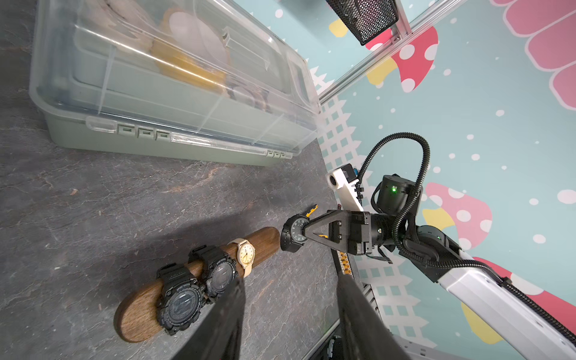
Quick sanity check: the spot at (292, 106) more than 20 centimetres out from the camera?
Yes
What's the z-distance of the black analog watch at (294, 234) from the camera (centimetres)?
34.4 centimetres
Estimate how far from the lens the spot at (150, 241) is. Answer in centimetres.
31.4 centimetres
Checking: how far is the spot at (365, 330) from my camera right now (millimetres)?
62 millimetres
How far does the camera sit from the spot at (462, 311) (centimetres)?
58.0 centimetres
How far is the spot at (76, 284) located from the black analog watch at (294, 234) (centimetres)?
28.7 centimetres
